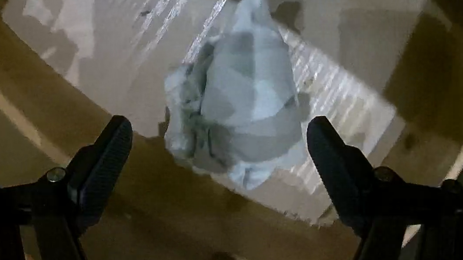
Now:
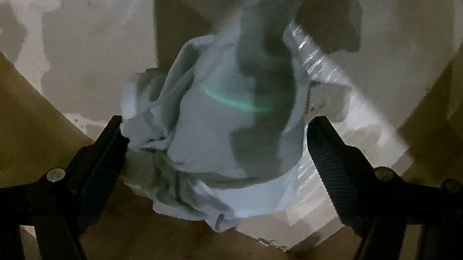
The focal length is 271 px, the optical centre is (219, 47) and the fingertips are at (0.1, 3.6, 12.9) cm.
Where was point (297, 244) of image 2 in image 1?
[321, 215]
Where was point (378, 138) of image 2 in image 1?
[365, 103]
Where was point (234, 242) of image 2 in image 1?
[262, 212]
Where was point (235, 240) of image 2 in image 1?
[263, 211]
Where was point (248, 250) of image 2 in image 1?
[276, 219]
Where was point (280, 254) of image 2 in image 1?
[307, 226]
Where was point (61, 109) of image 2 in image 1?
[111, 107]
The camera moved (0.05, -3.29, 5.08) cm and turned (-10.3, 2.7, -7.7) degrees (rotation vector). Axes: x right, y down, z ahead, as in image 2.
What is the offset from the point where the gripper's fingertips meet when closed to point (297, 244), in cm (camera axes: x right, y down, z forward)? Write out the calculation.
Same point in image 1: (321, 215)
Lens distortion: too large to triangulate
Estimated depth ≈ 15.7 cm
Right of the camera ≈ 5.9 cm
Down from the camera ≈ 14.7 cm
Offset = (right, down, depth) - fingertips = (5.9, 14.7, 15.7) - (0.1, 3.6, 12.9) = (5.8, 11.1, 2.8) cm
Between the fingers? no
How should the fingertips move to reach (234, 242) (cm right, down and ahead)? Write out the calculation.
Same point in image 1: (262, 212)
Lens distortion: too large to triangulate
Estimated depth ≈ 14.4 cm
Right of the camera ≈ 1.0 cm
Down from the camera ≈ 12.8 cm
Offset = (right, down, depth) - fingertips = (1.0, 12.8, 14.4) - (0.1, 3.6, 12.9) = (0.9, 9.2, 1.5) cm
Between the fingers? no
